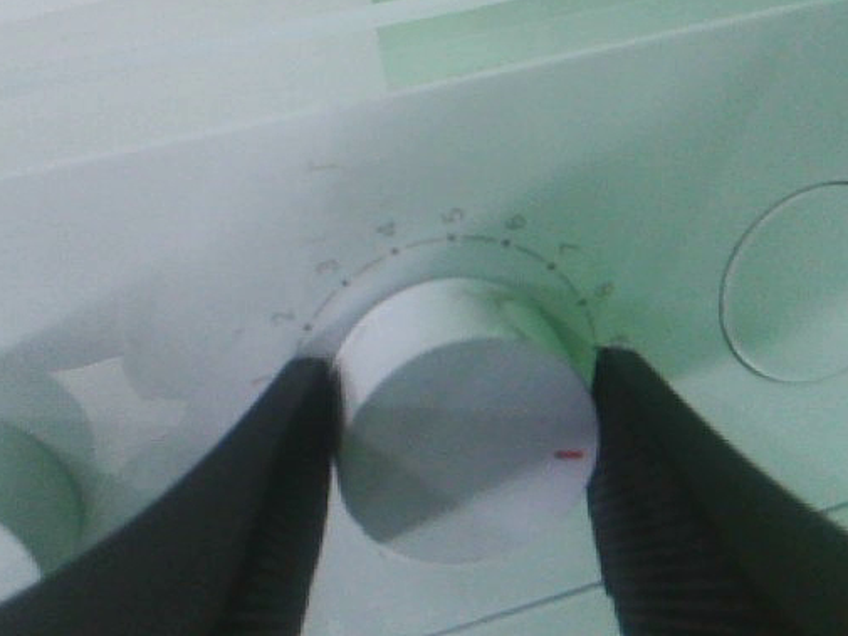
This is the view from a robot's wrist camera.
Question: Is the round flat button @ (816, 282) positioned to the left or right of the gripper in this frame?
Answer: Should be right.

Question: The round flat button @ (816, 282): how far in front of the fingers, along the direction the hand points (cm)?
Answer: About 1.5 cm, forward only.

